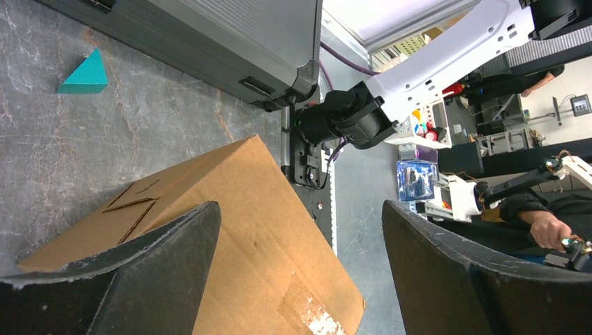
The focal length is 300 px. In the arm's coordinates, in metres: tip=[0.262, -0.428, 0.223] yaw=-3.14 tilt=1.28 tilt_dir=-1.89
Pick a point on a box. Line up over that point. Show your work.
Box: at (280, 289)
Spot straight below the gripper: (257, 211)
Offset right in the image ≈ 0.019 m
Offset up in the image ≈ -0.044 m
Image right, in the arm's axes = (cos(yaw), sin(yaw)) = (cos(-3.14), sin(-3.14)) = (-1.000, -0.002)
Image up, in the arm's axes = (-sin(yaw), cos(yaw)) = (0.002, -1.000)
Move = offset right * image right + offset up * image up = 0.019 * (-1.000, -0.002) + (-0.044) * (0.002, -1.000) = (-0.019, 0.044) m
Goal = tip + move = (0.262, -0.428) + (-0.019, 0.044) = (0.243, -0.384) m
Length of the move = sqrt((-0.019)^2 + 0.044^2) = 0.048 m
Already lined up (within 0.02 m)? 0.048 >= 0.02, so no
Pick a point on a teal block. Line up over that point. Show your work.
Teal block: at (87, 82)
Spot straight below the gripper: (257, 211)
Offset right in the image ≈ -0.067 m
Offset up in the image ≈ 0.122 m
Image right, in the arm's axes = (cos(yaw), sin(yaw)) = (cos(-3.14), sin(-3.14)) = (-1.000, -0.002)
Image up, in the arm's axes = (-sin(yaw), cos(yaw)) = (0.002, -1.000)
Move = offset right * image right + offset up * image up = -0.067 * (-1.000, -0.002) + 0.122 * (0.002, -1.000) = (0.067, -0.122) m
Goal = tip + move = (0.262, -0.428) + (0.067, -0.122) = (0.329, -0.550) m
Length of the move = sqrt(0.067^2 + (-0.122)^2) = 0.139 m
Already lined up (within 0.02 m)? 0.139 >= 0.02, so no
